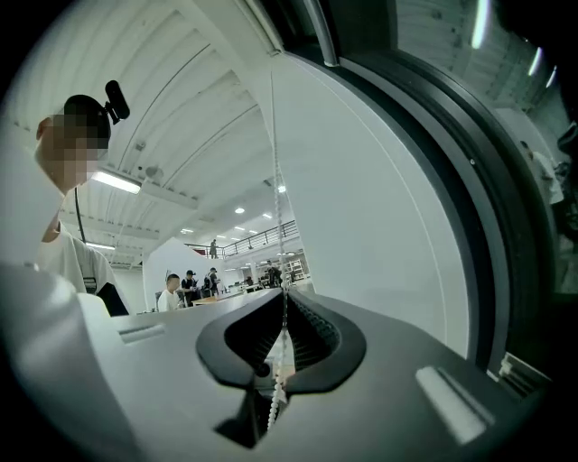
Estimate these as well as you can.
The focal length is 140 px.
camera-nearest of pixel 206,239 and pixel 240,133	pixel 240,133
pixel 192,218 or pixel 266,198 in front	pixel 192,218
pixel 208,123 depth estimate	3 feet
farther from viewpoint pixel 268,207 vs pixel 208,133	pixel 268,207
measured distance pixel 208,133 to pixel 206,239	12 feet
